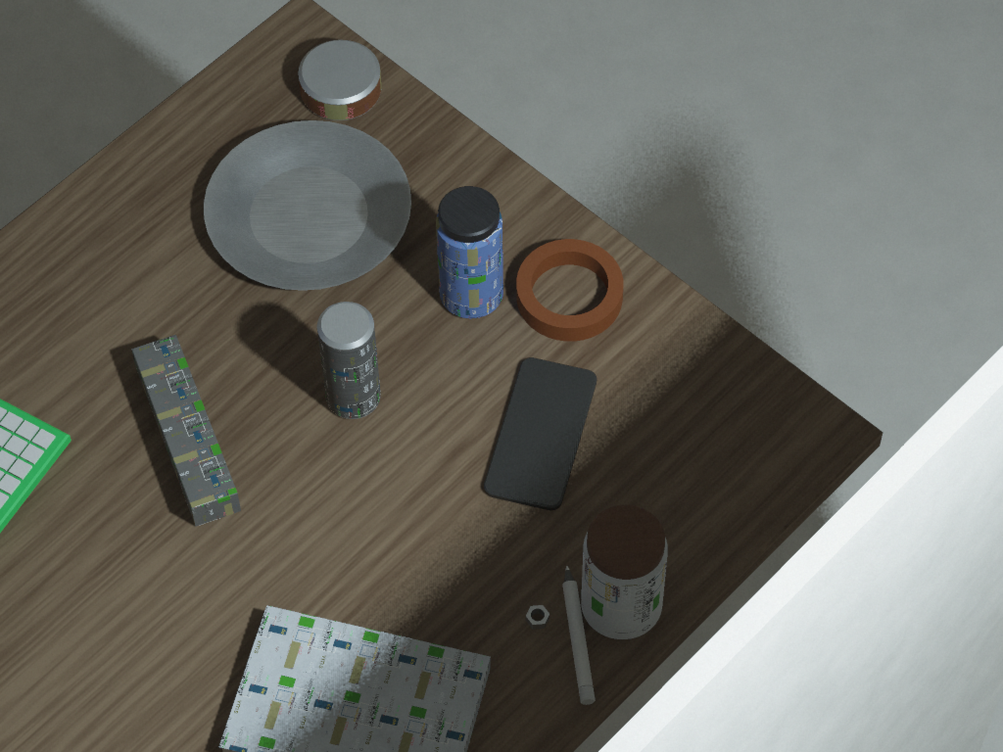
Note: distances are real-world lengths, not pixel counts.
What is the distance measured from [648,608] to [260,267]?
0.547m

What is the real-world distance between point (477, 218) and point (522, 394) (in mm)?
182

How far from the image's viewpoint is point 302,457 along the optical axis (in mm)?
2484

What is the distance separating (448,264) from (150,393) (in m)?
0.310

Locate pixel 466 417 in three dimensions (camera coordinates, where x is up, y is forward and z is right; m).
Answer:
(-0.040, 2.506, -0.034)

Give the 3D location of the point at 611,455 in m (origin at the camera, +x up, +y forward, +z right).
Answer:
(-0.076, 2.482, 0.105)

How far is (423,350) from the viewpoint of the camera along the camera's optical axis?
254.6 cm

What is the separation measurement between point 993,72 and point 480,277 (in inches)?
56.31

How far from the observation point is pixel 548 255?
2575 millimetres

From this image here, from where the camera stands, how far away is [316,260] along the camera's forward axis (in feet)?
8.522

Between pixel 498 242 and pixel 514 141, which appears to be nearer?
pixel 498 242

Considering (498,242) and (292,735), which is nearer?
(292,735)

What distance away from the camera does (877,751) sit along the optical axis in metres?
2.365

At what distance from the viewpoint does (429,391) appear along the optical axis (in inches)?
99.27

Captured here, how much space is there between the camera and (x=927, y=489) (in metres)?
1.881

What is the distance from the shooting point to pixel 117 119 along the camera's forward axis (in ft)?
12.000

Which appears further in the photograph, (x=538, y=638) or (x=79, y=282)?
(x=79, y=282)

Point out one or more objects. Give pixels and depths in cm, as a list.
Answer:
- book (352, 690): 233.2 cm
- can (340, 79): 267.8 cm
